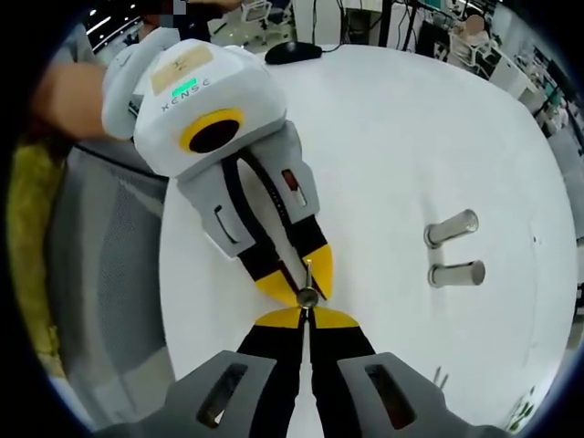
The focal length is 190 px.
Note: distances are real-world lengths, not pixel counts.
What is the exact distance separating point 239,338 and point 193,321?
0.055 m

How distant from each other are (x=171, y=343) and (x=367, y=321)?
22.1cm

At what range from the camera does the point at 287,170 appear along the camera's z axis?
119mm

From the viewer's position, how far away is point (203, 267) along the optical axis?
0.589 ft

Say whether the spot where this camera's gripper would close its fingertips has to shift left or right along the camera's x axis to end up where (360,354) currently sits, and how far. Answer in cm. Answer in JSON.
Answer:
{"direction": "right", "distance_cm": 1.8}

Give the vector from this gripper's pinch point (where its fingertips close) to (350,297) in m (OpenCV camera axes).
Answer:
(0.040, 0.005, 0.035)

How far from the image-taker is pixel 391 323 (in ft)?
0.487

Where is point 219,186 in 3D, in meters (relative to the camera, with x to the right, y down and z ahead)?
(-0.051, -0.022, 0.111)

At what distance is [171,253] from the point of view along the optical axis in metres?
0.187

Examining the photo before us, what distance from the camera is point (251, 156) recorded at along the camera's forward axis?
0.367 ft

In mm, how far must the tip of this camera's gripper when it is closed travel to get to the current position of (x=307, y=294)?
19

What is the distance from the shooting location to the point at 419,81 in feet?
0.773

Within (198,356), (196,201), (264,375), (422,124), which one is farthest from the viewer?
(422,124)

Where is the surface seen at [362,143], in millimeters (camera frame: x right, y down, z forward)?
(71, -91, 203)

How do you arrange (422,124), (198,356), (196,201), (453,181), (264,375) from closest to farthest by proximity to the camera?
(264,375) < (196,201) < (198,356) < (453,181) < (422,124)

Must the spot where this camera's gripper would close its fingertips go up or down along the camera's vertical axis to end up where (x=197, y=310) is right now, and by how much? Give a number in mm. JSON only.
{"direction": "down", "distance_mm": 31}

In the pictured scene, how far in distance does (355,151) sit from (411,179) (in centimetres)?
7.1

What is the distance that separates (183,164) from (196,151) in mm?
16

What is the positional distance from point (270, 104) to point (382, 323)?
0.608 feet

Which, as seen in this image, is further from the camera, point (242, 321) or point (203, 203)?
point (242, 321)

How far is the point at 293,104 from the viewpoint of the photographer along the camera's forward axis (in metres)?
0.231

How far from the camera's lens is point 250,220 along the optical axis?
4.87 inches

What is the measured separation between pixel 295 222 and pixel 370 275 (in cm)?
9.1

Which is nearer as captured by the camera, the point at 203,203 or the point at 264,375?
the point at 264,375

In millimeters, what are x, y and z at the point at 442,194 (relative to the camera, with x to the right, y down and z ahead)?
(160, -31, 177)

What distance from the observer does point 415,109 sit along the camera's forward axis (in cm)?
21.5
